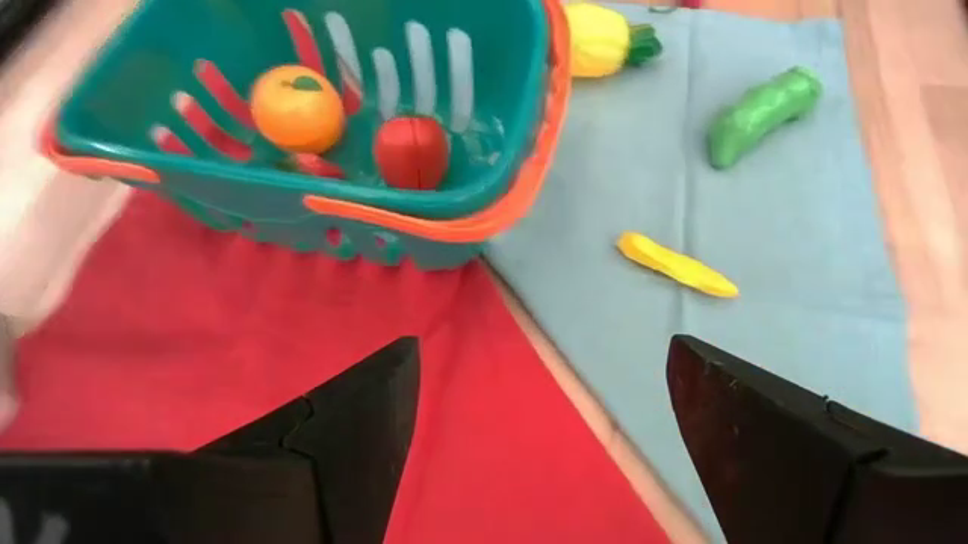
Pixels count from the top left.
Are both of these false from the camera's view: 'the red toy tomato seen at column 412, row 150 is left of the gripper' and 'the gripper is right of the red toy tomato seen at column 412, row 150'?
No.
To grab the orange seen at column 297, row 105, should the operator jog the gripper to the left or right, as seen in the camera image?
Left.
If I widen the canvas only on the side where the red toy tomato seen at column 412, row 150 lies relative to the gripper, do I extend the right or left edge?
Left.
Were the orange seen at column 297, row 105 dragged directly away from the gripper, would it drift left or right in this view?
Left.
